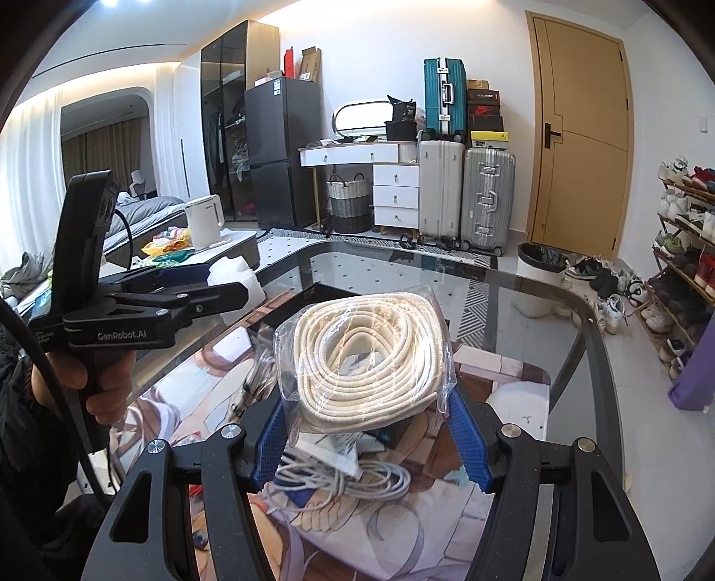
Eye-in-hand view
If I'm looking through this camera, how far away is the printed mat @ column 402, row 536 in m? Round it. Reply in plain English.
Answer: Approximately 0.16m.
If I'm looking through this camera, how far away is the white kettle @ column 203, row 221 in m? Round it. Reply in plain English.
Answer: Approximately 0.99m.
If I'm looking through this camera, how far away is pixel column 328, row 159 in m? Round it. Reply in plain English.
Answer: Approximately 1.89m.
